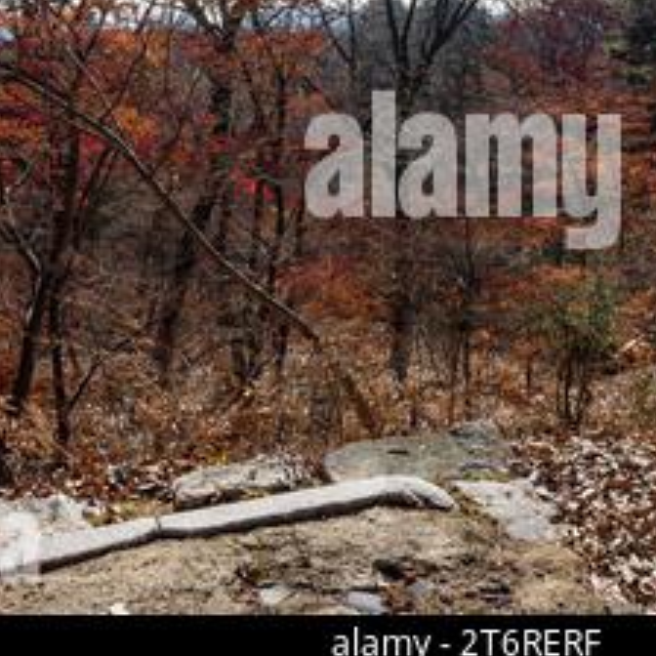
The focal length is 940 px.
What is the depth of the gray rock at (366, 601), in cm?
314.6
